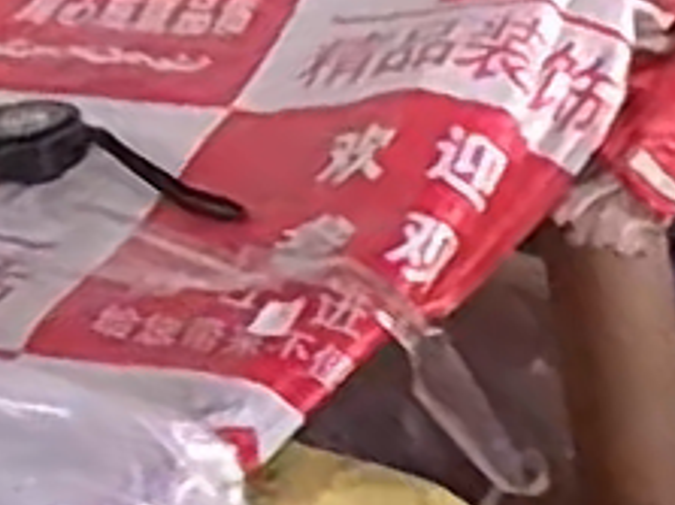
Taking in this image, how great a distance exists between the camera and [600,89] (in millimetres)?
905

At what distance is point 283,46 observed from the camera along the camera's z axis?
97.0 centimetres

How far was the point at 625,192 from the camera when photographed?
3.034 feet

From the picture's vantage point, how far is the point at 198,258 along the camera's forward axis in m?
0.811

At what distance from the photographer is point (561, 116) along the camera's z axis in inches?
35.55

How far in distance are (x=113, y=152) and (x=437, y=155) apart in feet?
0.530

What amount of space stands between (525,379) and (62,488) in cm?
64.2

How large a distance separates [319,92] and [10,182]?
0.160 meters

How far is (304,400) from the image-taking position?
2.447 feet

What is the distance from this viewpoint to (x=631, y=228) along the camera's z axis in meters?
0.933

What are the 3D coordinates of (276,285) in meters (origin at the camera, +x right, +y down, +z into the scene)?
(-0.026, 0.015, 0.786)

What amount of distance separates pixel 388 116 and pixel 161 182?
0.381 feet

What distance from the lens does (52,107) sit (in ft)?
2.999

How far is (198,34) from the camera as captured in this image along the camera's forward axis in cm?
99.8

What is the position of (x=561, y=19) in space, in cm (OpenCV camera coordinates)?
(11.7, -12.3, 91.7)

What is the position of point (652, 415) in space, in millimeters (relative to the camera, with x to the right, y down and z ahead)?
(200, 104, 1096)
